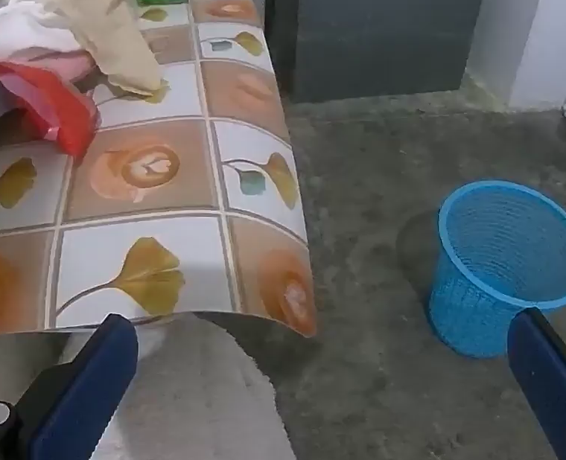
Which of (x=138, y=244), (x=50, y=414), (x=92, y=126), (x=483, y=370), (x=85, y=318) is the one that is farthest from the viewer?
(x=483, y=370)

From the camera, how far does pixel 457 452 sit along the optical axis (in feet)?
1.988

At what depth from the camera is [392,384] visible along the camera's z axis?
2.269ft

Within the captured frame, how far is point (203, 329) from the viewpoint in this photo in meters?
0.327

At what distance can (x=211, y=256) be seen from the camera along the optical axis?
24.5cm

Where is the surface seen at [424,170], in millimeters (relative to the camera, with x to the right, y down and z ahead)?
(338, -140, 1058)

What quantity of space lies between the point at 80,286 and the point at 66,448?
0.538 ft

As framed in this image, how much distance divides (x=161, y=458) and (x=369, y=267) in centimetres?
66.8

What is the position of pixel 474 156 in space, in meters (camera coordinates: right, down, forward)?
(0.496, -0.186, 1.107)

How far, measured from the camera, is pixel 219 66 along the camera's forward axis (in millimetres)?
395

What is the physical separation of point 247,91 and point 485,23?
1230 mm

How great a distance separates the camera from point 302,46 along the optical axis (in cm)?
110.9

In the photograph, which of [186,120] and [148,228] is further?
[186,120]

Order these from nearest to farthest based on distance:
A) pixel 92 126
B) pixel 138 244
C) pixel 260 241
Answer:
pixel 138 244
pixel 260 241
pixel 92 126

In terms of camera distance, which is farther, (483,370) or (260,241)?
(483,370)

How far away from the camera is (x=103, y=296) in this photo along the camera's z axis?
0.220 metres

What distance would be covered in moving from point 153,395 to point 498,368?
642 millimetres

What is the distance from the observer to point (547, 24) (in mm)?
1081

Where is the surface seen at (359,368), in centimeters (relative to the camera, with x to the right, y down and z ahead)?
(12.0, 22.6, 71.3)

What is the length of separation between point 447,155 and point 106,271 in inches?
40.87

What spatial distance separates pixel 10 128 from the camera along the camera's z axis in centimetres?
32.1

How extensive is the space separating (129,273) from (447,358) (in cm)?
63.5

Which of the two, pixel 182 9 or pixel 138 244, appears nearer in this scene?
pixel 138 244
